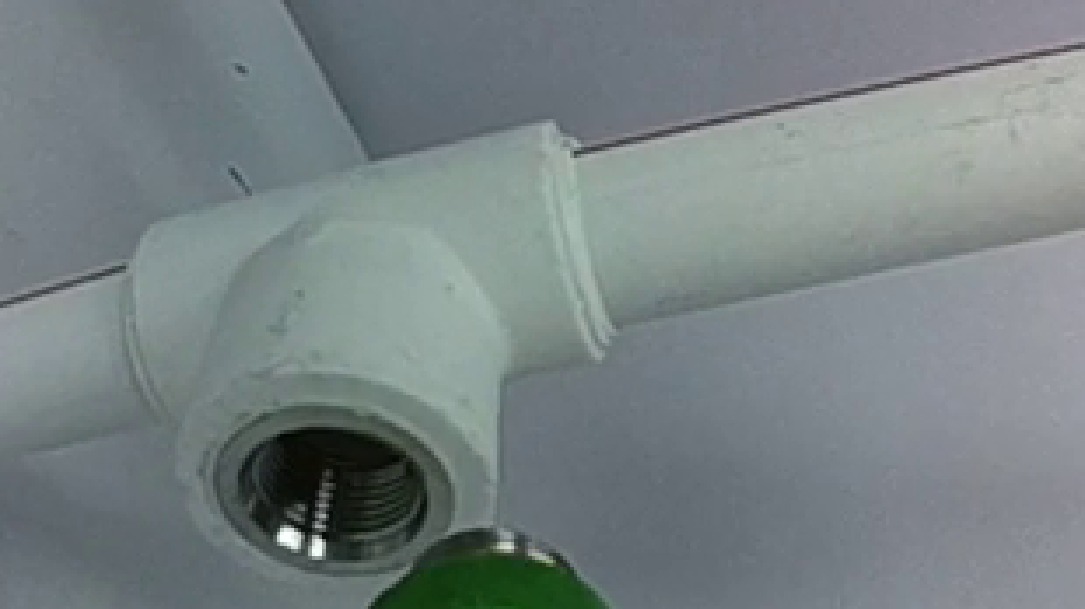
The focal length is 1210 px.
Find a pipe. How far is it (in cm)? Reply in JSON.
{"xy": [838, 187], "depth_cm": 14.8}
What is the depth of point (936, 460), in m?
0.641
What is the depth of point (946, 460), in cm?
63.9
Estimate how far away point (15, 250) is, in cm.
33.6
